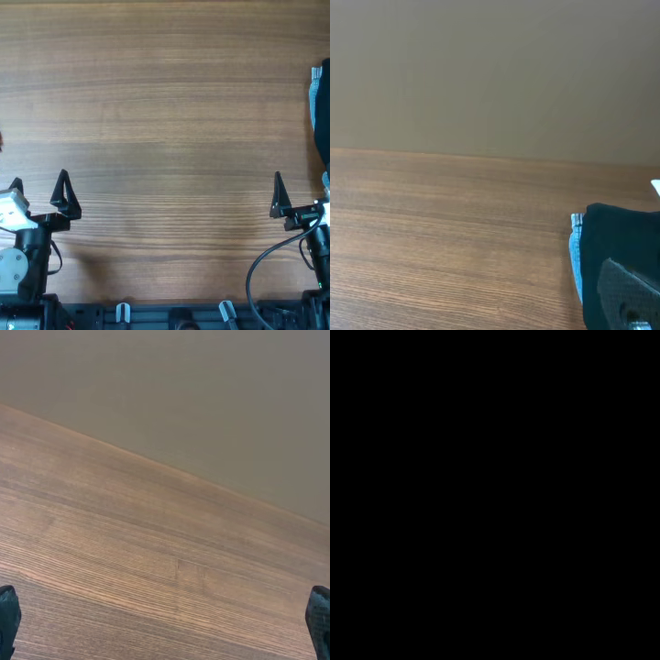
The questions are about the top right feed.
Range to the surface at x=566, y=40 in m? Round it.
Approx. 0.53 meters.
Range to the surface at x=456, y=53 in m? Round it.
Approx. 0.54 meters.
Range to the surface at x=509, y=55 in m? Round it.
Approx. 0.54 meters.
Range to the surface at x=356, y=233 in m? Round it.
Approx. 0.39 meters.
